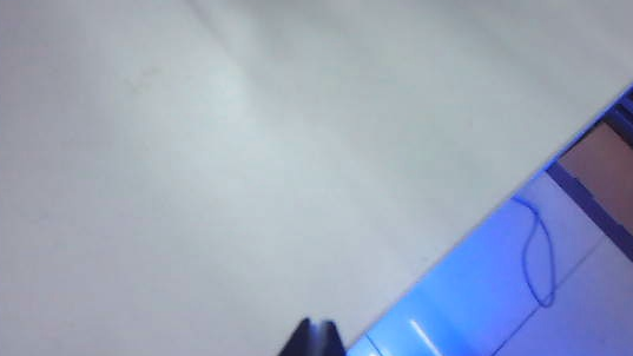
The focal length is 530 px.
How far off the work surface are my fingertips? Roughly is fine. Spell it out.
one hundred seventeen millimetres

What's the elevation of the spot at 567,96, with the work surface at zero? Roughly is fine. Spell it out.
zero millimetres

